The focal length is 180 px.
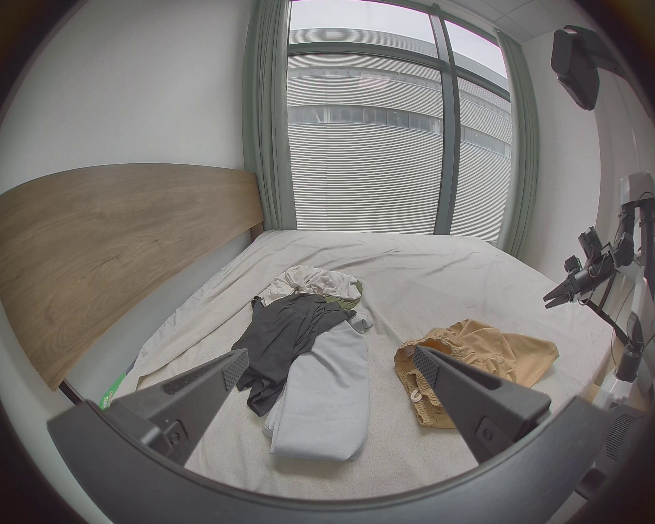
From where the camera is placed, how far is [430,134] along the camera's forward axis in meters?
1.206

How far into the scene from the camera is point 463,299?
548mm

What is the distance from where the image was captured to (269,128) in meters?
1.055

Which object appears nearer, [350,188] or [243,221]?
[243,221]

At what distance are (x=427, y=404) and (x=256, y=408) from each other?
296 mm

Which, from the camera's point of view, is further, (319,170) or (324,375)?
(319,170)

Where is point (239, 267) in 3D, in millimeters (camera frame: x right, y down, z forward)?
(-409, 26, 775)

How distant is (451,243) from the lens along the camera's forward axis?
118.1 centimetres

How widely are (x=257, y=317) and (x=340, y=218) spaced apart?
1.218 meters

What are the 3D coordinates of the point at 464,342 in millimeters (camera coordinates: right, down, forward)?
(306, 179, 314)

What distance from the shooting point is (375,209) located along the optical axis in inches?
57.90

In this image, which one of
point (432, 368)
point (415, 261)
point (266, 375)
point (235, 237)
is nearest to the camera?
point (432, 368)

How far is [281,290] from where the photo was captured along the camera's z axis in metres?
0.534

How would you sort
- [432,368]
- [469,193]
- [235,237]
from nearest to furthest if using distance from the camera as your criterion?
[432,368] < [235,237] < [469,193]

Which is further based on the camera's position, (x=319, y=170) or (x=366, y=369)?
(x=319, y=170)

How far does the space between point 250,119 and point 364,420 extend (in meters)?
1.696

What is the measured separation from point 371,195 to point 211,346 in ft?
4.834

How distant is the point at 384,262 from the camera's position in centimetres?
83.6

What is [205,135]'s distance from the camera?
67.7 centimetres

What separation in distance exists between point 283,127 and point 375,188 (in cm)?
87.5

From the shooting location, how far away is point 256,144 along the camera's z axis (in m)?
1.112

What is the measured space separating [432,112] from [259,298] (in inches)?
75.77

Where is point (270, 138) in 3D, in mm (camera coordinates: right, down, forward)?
(-415, -902, 1093)
